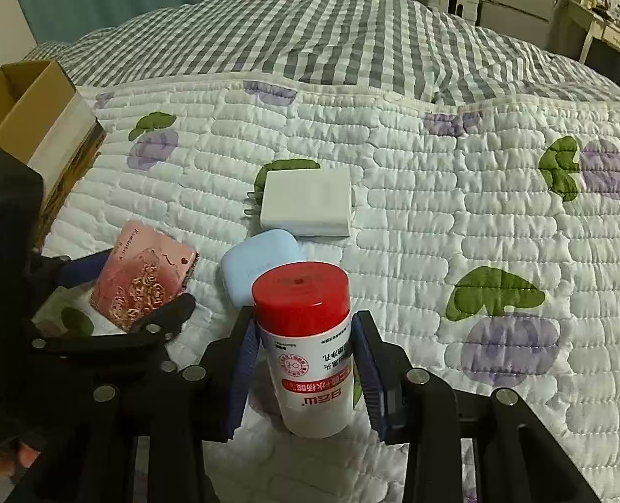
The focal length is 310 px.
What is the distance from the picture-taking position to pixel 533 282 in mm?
125

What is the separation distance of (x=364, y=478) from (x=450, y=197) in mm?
160

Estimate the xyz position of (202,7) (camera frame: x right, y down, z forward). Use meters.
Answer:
(-0.166, -0.378, 0.344)

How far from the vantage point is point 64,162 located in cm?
20.7

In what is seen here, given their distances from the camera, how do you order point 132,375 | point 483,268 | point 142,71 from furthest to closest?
point 142,71 → point 483,268 → point 132,375

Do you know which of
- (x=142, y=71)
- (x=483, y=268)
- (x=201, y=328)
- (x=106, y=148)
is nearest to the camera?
(x=483, y=268)

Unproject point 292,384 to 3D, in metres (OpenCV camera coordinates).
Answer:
(-0.006, 0.050, 0.107)

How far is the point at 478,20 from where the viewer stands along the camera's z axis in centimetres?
106.3

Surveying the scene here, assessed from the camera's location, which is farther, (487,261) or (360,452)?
(487,261)

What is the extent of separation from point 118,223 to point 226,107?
12.2 centimetres

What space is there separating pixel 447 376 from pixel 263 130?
0.643ft

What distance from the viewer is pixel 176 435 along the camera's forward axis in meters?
0.052

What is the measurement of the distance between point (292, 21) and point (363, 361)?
0.338m

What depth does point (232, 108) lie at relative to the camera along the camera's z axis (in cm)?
21.3

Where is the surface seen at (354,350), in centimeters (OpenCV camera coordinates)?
(1.6, 3.6, 10.7)

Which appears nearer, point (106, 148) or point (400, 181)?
point (400, 181)

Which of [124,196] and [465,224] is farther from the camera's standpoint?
[124,196]

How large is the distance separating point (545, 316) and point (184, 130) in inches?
10.66

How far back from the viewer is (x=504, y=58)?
0.798 ft

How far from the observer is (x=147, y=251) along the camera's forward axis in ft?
0.613

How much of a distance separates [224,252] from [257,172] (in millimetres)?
60

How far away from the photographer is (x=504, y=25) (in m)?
1.019

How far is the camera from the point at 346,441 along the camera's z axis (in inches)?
5.01
